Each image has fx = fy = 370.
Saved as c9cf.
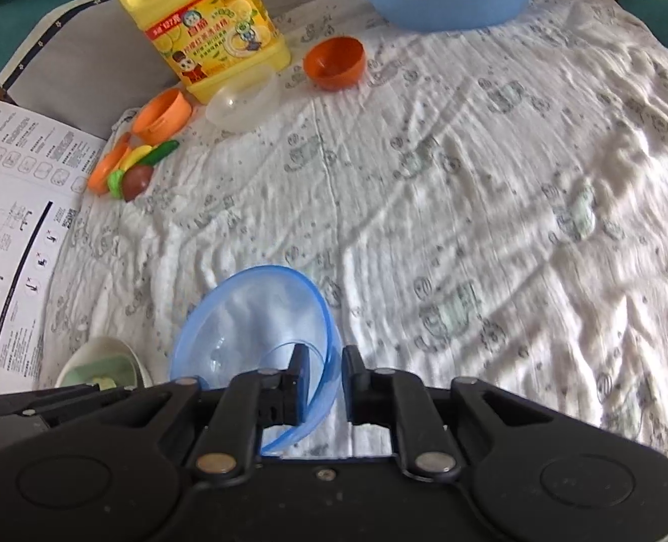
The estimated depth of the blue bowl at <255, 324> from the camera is 18 cm.
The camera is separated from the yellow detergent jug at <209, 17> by 35 cm.
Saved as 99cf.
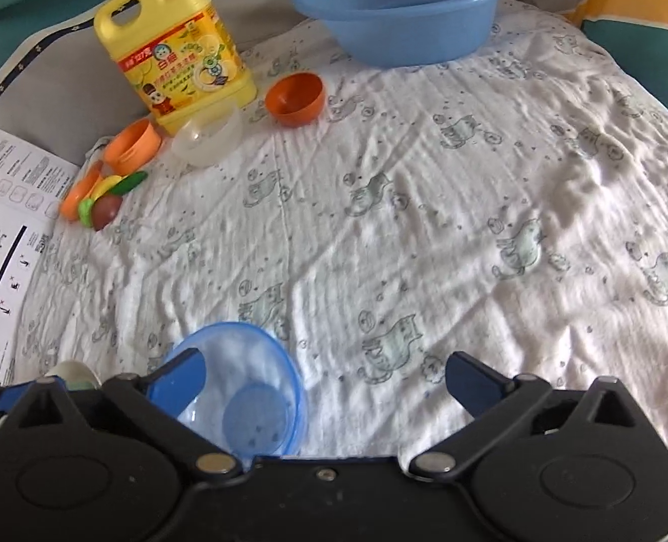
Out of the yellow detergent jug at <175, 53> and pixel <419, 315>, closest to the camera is pixel <419, 315>.
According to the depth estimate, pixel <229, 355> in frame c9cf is 18 cm from the camera.
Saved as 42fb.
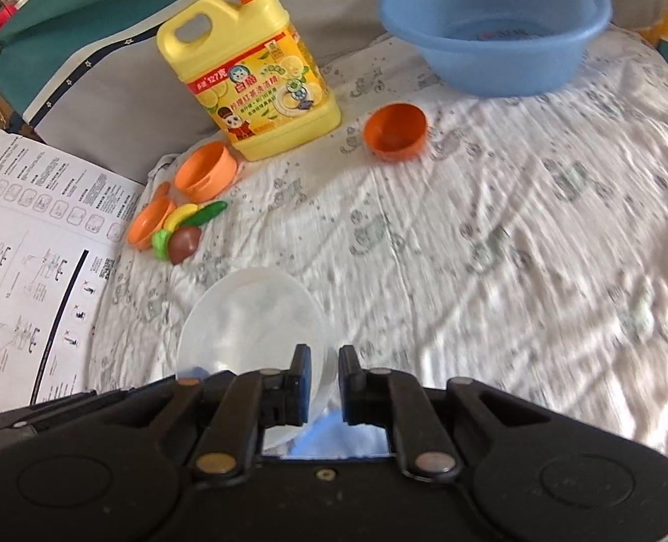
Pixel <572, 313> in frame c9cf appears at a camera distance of 18 cm.
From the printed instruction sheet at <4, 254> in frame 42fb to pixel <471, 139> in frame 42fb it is 73 cm.
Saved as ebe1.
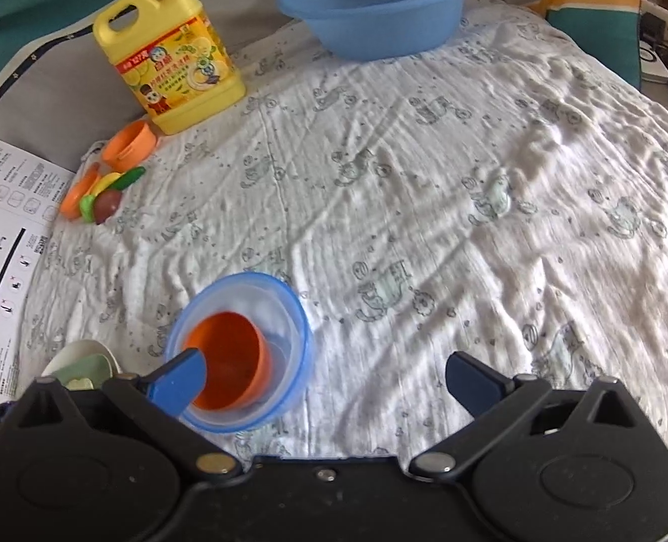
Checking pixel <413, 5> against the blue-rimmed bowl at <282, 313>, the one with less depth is the blue-rimmed bowl at <282, 313>.
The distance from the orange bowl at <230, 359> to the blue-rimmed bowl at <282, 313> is 5 cm.
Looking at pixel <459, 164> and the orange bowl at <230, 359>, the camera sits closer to the orange bowl at <230, 359>.
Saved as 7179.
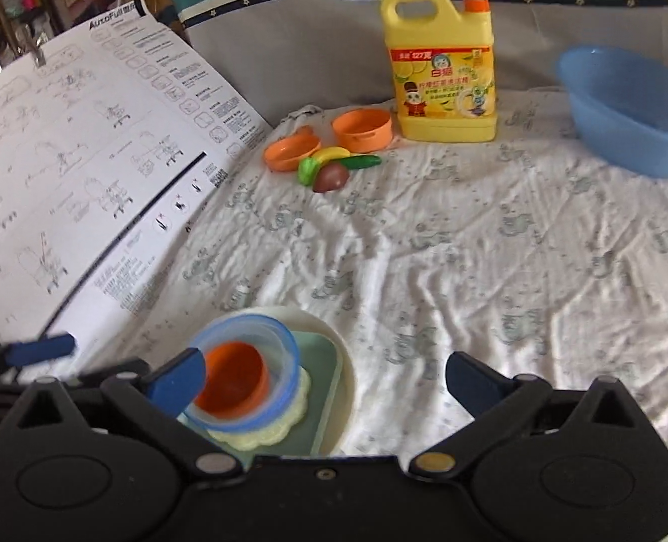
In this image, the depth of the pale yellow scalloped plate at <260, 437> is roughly 26 cm.
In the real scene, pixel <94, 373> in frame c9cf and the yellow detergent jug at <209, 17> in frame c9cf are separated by 41 cm, point to point.
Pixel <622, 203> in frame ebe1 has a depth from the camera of 22 cm.
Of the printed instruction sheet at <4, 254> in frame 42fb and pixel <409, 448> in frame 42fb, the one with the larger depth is the printed instruction sheet at <4, 254> in frame 42fb.
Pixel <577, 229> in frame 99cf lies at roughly 21 cm from the camera.
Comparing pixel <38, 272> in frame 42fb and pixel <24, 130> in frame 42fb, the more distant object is pixel <24, 130> in frame 42fb.
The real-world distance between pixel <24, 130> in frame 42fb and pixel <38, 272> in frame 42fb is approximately 38 cm.
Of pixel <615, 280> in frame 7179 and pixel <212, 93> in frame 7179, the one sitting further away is pixel <212, 93> in frame 7179.
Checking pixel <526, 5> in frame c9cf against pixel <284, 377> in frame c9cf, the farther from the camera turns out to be pixel <526, 5> in frame c9cf.
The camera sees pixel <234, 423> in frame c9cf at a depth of 7 cm.
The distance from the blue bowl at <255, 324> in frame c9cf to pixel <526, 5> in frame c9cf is 45 cm.
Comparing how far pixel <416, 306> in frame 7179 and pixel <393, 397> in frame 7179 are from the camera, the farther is pixel <416, 306> in frame 7179.
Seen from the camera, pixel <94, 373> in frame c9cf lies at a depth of 30 cm.
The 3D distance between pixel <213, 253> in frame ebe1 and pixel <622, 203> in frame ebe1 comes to 35 cm.
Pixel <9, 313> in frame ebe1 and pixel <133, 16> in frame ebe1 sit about 54 cm from each other.
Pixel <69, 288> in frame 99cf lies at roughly 39 cm from the camera.
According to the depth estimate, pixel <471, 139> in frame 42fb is 34 cm from the camera.
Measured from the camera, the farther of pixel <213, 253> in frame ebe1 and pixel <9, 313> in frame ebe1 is pixel <9, 313> in frame ebe1.
